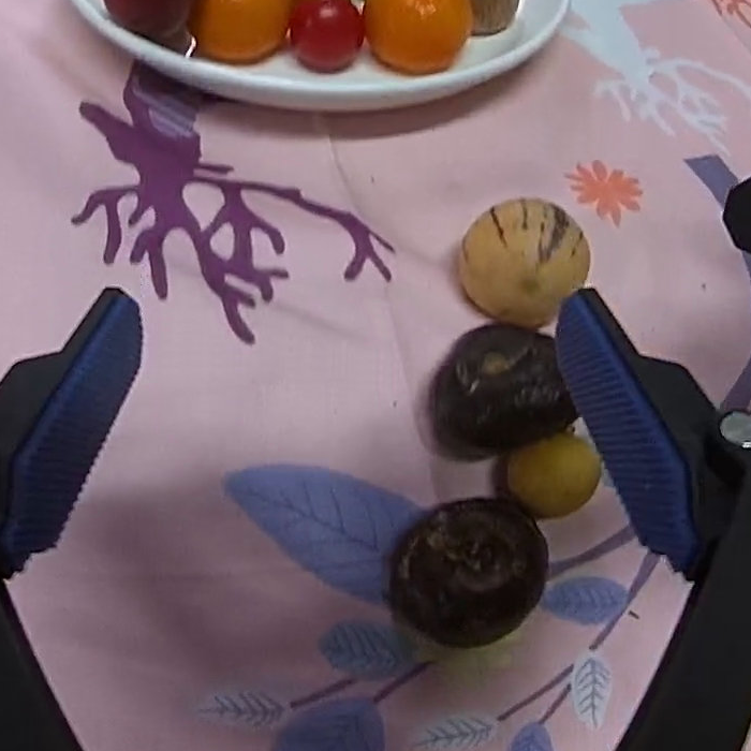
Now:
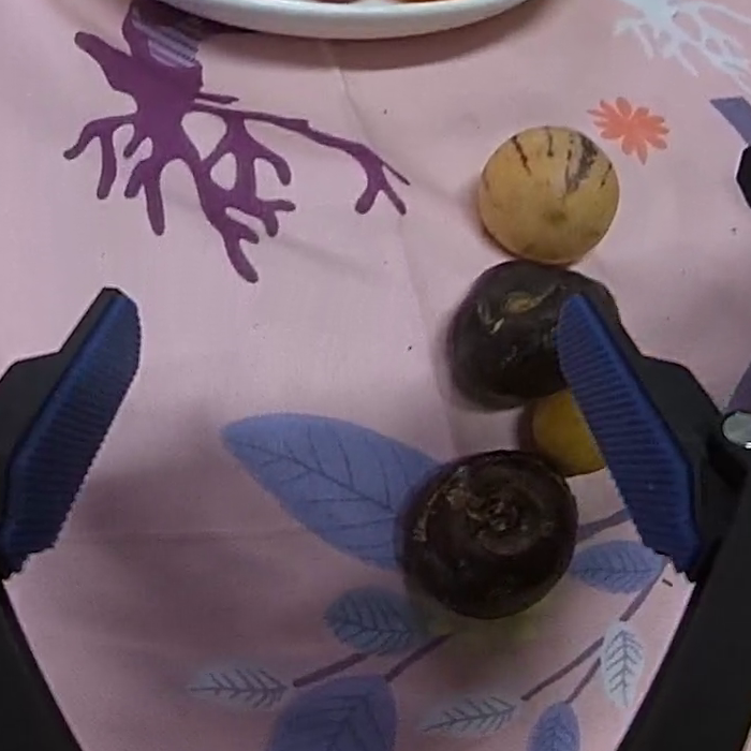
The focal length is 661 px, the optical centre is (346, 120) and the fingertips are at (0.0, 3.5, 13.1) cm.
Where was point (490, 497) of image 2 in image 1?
[467, 539]
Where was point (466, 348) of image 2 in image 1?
[445, 405]
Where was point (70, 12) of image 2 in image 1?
[73, 79]
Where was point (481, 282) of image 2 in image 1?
[460, 344]
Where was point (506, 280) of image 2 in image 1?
[483, 343]
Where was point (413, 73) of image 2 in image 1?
[400, 141]
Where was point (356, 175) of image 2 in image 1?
[345, 244]
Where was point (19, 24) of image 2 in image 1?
[24, 90]
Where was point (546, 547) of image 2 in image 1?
[517, 584]
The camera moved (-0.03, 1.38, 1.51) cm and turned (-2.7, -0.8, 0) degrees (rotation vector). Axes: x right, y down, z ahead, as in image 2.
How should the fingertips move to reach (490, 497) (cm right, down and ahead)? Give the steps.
Same point in image 1: (467, 539)
Lens distortion: noticeable, but triangulation still works here
Without the rotation = (467, 539) rotated by (2.7, 0.8, 0) degrees = (473, 498)
Shift in x = 473 - 490 = -17 px
Pixels from centre = 473 - 346 = 127 px
Depth = (focal length * move right - pixels from centre * move ahead) / shift = (661 * (-0.03) - 127 * 1.51) / (-17) = (-19.83 - 191.77) / (-17) = -211.6 / (-17) = 12.4 cm
Right of the camera ≈ 3.2 cm
Down from the camera ≈ 8.1 cm
Offset = (right, down, depth) - fingertips = (3.2, 8.1, 12.4) - (0.0, 3.5, 13.1) = (3.2, 4.6, -0.7) cm
Would the fingertips close on that exact spot? no
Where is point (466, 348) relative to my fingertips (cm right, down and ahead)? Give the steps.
Same point in image 1: (445, 405)
Lens distortion: too large to triangulate
Estimated depth ≈ 15.8 cm
Right of the camera ≈ 3.0 cm
Down from the camera ≈ 5.8 cm
Offset = (right, down, depth) - fingertips = (3.0, 5.8, 15.8) - (0.0, 3.5, 13.1) = (3.0, 2.3, 2.7) cm
Would the fingertips close on that exact spot? no
